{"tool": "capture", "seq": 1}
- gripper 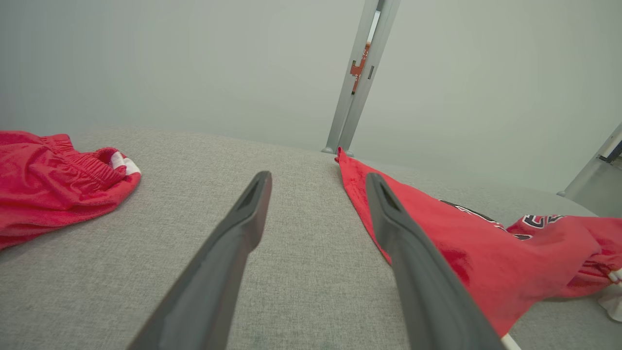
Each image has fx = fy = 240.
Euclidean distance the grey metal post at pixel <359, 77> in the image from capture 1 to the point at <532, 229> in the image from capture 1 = 20.3 in
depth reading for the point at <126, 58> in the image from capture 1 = 22.8 in
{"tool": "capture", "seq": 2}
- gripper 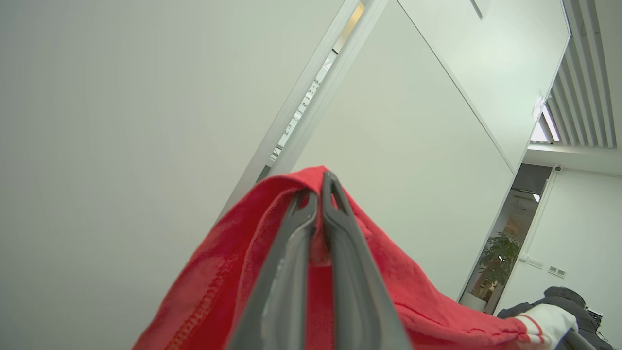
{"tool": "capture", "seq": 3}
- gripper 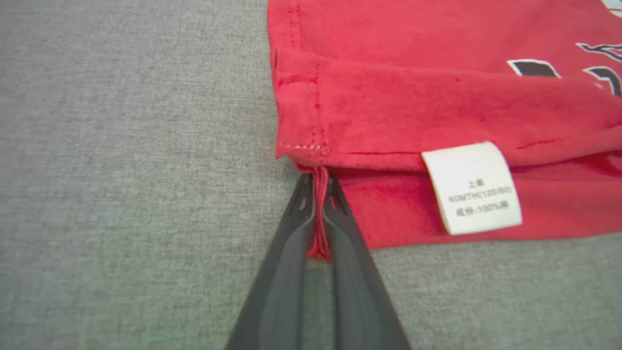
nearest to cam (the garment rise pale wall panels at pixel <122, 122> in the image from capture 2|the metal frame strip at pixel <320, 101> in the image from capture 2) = The garment rise pale wall panels
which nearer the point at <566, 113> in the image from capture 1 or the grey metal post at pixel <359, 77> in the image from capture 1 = The grey metal post at pixel <359, 77> in the image from capture 1
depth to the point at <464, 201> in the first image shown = 14.9 in
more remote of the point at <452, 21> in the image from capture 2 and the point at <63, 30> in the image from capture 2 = The point at <452, 21> in the image from capture 2
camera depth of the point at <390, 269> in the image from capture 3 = 3.3 in
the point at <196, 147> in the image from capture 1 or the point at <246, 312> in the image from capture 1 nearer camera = The point at <246, 312> in the image from capture 1
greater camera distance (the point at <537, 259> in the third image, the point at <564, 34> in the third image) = The point at <564, 34> in the third image
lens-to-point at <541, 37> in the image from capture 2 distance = 35.8 in
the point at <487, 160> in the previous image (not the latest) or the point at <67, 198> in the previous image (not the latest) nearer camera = The point at <67, 198> in the previous image (not the latest)
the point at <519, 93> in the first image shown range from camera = 27.8 in
